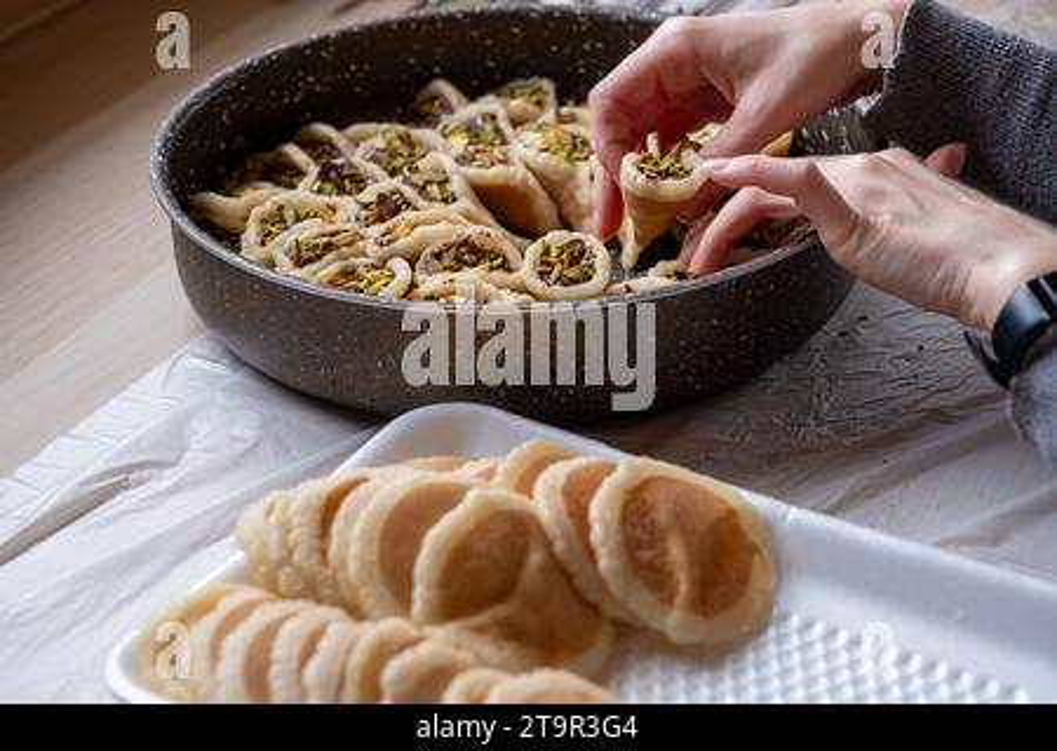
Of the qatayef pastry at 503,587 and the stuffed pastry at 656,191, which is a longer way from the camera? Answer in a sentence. I'd go with the stuffed pastry.
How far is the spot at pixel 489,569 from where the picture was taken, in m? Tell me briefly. About 0.846 m.
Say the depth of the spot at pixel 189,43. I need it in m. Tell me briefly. Around 1.410 m.
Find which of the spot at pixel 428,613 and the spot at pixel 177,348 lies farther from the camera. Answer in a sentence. The spot at pixel 177,348, it's more distant.
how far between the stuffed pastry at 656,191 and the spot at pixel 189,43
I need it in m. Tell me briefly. About 0.456 m, straight-line.
